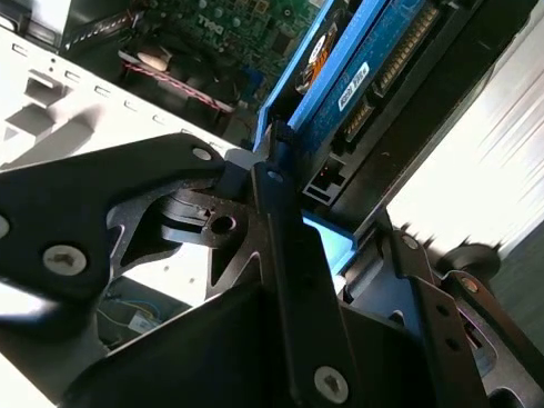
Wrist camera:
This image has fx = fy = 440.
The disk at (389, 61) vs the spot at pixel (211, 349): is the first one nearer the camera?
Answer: Nope
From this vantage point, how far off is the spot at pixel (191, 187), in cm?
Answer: 10.3 cm
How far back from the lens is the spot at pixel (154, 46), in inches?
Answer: 13.9 in
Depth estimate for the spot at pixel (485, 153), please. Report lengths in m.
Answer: 0.488 m
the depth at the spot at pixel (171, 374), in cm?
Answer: 6.4 cm
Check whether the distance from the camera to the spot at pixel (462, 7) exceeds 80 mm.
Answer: Yep
